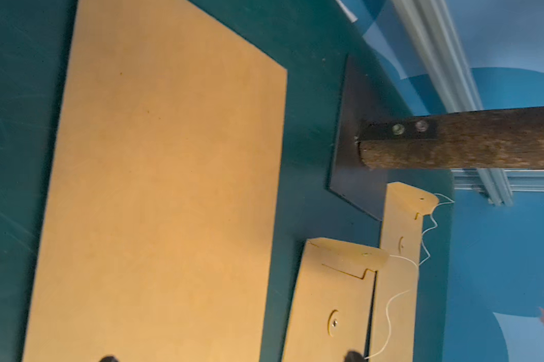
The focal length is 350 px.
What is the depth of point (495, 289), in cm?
67.9
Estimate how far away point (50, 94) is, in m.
0.156
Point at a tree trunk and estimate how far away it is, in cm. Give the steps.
Pixel: (540, 137)
Endpoints: (511, 109), (515, 168)
Size in pixels = √((515 - 511)² + (168 - 109)²) = 59 px
Physical size ≈ 4.7 cm
Distance from the camera = focal length × physical size / size in pixels = 350 × 4.7 / 59 = 27.9 cm
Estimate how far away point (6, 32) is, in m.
0.144
